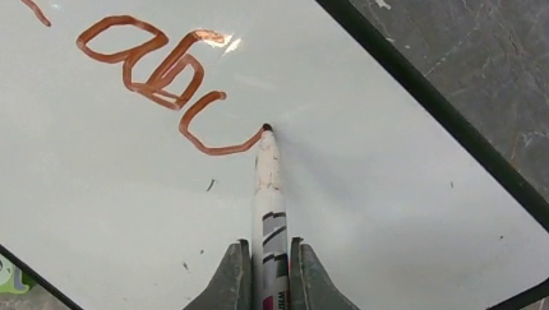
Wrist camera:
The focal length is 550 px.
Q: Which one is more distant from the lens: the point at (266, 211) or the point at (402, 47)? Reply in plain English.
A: That's the point at (402, 47).
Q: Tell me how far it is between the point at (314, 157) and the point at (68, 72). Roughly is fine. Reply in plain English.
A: Roughly 4 inches in a straight line.
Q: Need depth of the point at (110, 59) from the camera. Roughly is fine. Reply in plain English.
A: 8 inches or so.
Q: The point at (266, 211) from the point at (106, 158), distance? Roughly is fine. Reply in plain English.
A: The distance is about 4 inches.
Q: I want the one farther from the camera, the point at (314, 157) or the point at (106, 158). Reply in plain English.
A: I think the point at (106, 158).
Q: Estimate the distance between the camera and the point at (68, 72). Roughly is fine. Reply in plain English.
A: Looks like 8 inches.
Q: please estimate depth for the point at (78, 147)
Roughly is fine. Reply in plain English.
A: That's 9 inches.
